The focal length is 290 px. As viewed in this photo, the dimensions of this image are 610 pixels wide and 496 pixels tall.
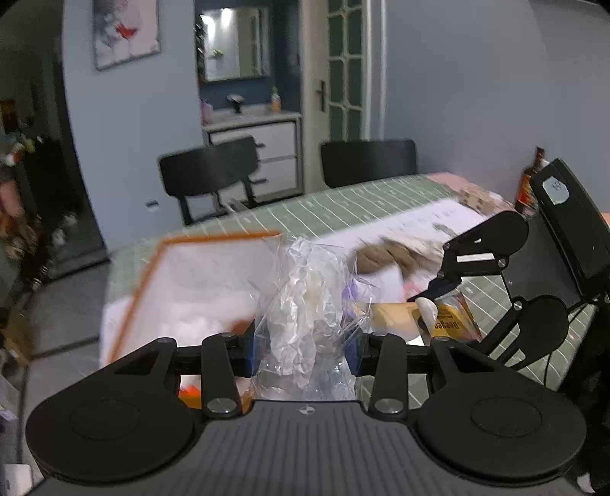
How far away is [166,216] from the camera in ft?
6.137

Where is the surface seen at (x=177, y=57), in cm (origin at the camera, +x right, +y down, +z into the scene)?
(-81.2, -122.5, 132.7)

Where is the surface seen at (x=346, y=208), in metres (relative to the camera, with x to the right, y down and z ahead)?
(0.104, -0.128, 0.774)

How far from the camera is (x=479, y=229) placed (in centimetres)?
21.6

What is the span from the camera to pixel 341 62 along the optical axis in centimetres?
156.4

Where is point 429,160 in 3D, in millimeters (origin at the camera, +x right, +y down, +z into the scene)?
(552, -436, 1180)

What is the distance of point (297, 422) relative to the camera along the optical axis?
2.17 inches

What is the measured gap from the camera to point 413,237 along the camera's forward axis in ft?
2.158

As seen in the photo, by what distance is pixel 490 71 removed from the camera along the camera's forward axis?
71.4cm

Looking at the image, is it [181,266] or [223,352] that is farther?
[181,266]

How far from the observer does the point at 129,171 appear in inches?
61.79

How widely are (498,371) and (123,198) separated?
209.0cm

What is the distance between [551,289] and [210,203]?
2.098 metres

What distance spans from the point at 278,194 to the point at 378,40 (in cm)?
145.3

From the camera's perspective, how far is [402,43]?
1.012 m

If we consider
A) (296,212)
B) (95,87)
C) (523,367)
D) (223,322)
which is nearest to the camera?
(523,367)

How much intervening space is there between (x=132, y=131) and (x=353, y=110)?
1.420 m

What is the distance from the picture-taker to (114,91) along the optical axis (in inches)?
48.74

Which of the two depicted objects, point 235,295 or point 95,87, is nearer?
point 235,295

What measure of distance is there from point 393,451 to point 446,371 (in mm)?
35

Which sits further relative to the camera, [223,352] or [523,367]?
[523,367]

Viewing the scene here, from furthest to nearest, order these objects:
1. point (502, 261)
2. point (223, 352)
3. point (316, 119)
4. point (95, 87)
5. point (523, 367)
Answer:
point (316, 119) > point (95, 87) > point (502, 261) > point (523, 367) > point (223, 352)

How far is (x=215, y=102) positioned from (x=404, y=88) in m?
1.597
